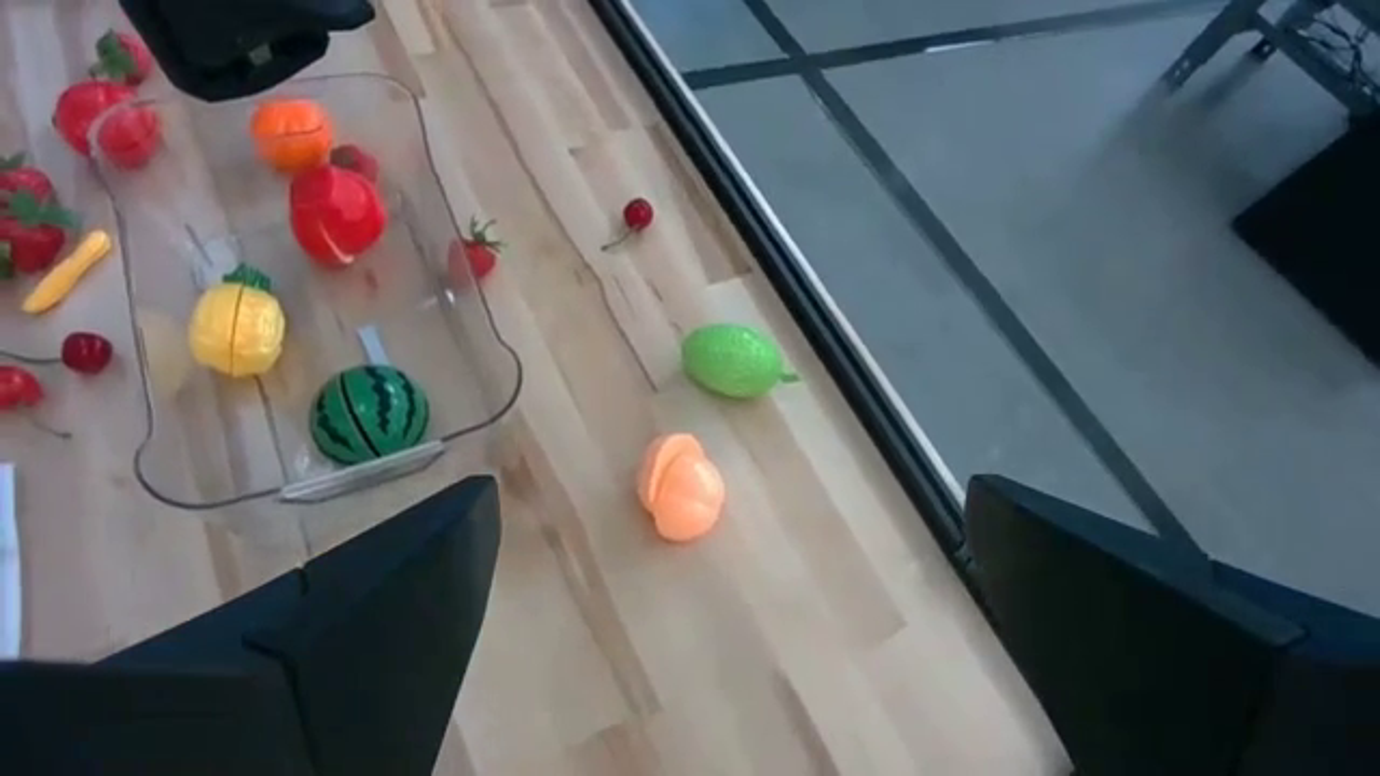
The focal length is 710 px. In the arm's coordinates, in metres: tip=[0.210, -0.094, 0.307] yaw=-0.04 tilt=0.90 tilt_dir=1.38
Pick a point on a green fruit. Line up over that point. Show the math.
Green fruit: pixel (729, 354)
Spot straight below the gripper: (592, 712)
Gap right in the image ≈ 0.071 m
Gap up in the image ≈ 0.214 m
Image right, in the arm's axes = (cos(yaw), sin(yaw)) = (cos(-0.04), sin(-0.04)) = (0.999, -0.040)
Image up, in the arm's axes = (-sin(yaw), cos(yaw)) = (0.040, 0.999)
Move = gap right · image right + gap up · image up = 0.071 · (0.999, -0.040) + 0.214 · (0.040, 0.999) = (0.079, 0.211) m
Target = tip + move = (0.210, -0.094) + (0.079, 0.211) = (0.289, 0.117) m
Length of the move = √(0.079² + 0.211²) = 0.225 m
Lined up to begin with (within 0.02 m)? 0.225 ≥ 0.02, so no
